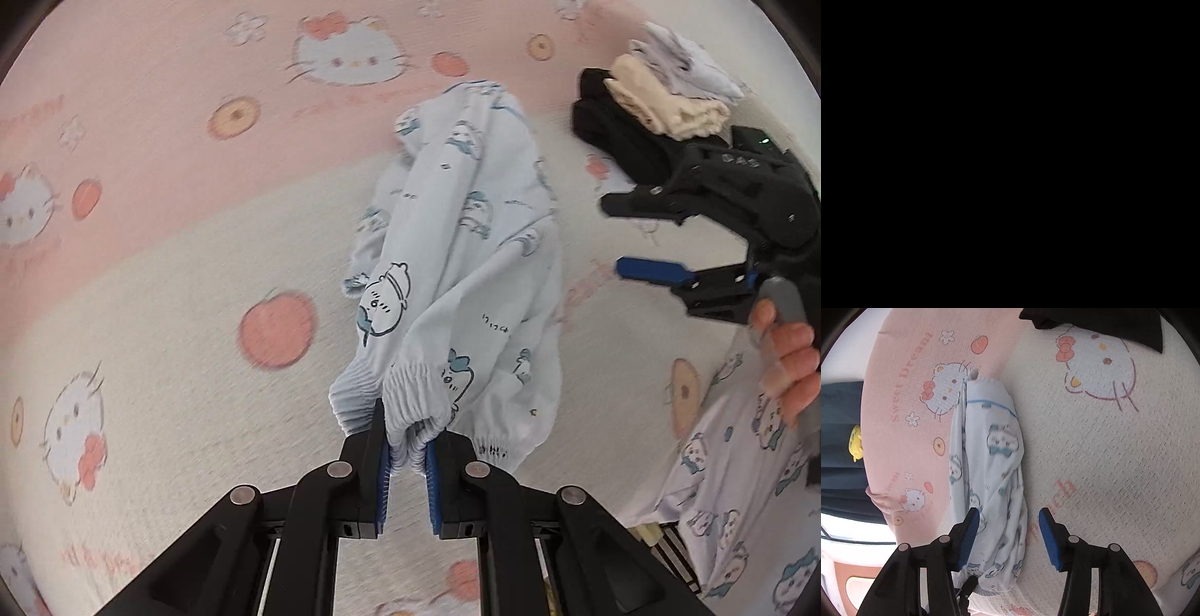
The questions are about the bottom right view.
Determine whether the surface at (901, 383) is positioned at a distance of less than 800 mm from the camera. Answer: yes
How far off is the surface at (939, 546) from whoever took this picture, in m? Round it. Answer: 0.06
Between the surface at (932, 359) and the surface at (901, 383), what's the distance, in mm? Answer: 136
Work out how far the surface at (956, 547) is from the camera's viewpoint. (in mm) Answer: 68
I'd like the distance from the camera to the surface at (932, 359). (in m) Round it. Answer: 0.30
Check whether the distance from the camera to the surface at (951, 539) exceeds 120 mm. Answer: no
